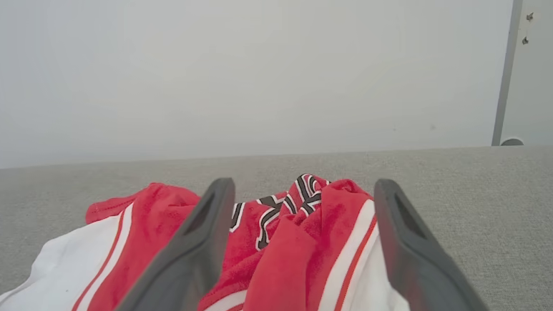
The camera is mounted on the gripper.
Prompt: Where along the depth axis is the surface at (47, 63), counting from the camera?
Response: 60.1 centimetres

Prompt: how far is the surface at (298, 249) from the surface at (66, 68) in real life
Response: 56.3 centimetres

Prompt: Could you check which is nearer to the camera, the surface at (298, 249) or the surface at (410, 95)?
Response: the surface at (298, 249)

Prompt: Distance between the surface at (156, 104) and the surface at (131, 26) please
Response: 13.2 centimetres

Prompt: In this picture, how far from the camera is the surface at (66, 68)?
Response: 60.1 centimetres

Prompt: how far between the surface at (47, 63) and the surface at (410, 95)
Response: 60.7 centimetres

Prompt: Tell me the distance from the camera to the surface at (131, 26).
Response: 55.2 centimetres

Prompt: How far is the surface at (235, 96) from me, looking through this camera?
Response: 59.2 centimetres

